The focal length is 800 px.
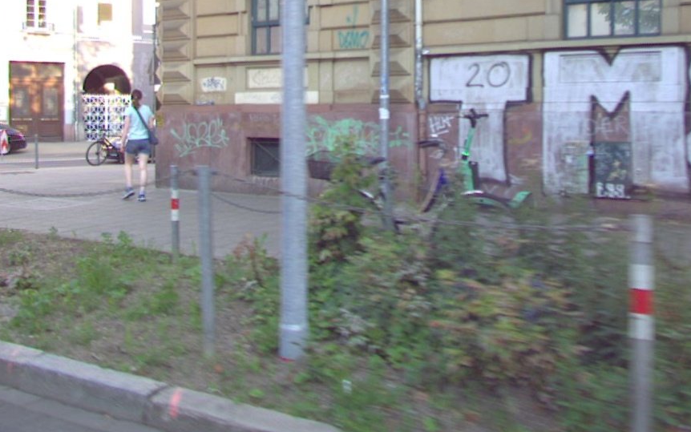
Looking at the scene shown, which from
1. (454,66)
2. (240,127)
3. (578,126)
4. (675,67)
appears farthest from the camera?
(240,127)

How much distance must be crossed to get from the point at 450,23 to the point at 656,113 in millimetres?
2779

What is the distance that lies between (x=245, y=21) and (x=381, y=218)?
23.1 feet

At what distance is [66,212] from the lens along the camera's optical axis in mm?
10655

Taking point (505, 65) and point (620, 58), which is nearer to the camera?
point (620, 58)

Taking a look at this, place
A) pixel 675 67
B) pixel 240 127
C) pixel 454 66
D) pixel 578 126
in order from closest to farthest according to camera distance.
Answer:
pixel 675 67 < pixel 578 126 < pixel 454 66 < pixel 240 127

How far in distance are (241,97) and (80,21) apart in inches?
1127

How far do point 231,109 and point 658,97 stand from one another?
6055 millimetres

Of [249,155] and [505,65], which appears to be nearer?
[505,65]

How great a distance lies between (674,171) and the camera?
28.3 feet

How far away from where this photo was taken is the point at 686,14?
842 cm

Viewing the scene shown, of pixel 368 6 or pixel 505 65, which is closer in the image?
pixel 505 65

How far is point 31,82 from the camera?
36.6 metres

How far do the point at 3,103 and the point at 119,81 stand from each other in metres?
9.21

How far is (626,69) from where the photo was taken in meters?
8.87

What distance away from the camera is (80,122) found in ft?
124

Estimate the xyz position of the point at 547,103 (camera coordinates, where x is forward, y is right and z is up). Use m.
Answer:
(9.30, 2.38, 1.28)

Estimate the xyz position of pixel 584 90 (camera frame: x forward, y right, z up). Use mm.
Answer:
(9101, 2764, 1402)

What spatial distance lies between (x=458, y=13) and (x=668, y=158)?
3.06m

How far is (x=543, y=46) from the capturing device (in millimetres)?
9232

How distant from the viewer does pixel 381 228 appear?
615 cm

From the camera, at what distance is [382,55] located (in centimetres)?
999

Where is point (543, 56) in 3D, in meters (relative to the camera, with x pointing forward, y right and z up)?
(9.33, 2.36, 1.84)
